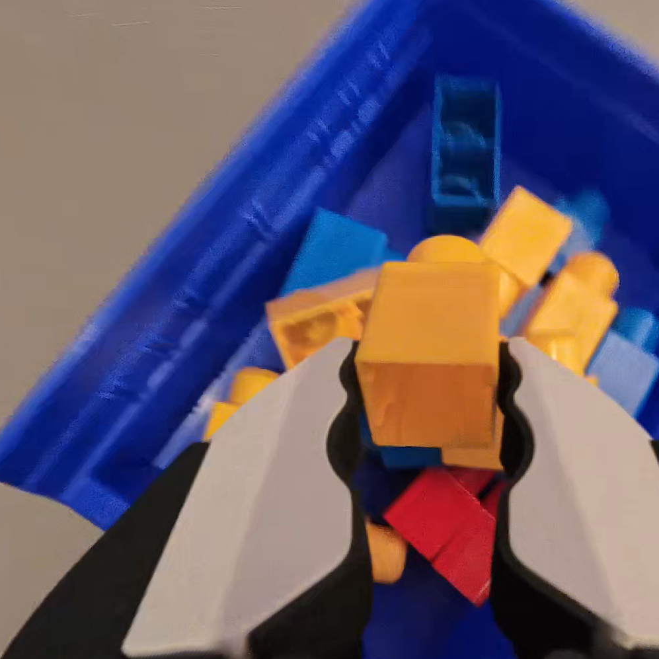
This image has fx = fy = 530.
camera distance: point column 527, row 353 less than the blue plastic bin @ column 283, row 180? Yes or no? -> yes
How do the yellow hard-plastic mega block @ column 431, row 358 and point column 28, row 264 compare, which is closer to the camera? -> yellow hard-plastic mega block @ column 431, row 358
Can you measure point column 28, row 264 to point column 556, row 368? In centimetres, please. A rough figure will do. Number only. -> 31
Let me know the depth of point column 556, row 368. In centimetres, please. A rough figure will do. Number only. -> 11
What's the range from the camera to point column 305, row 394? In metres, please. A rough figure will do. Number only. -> 0.11
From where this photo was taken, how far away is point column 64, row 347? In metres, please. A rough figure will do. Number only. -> 0.32
